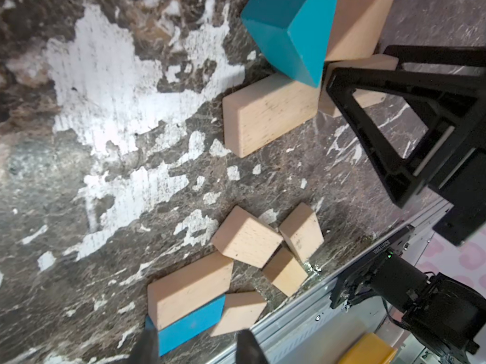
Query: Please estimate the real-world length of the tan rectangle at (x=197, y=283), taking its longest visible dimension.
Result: 6.2cm.
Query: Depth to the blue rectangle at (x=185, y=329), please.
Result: 21.9cm.
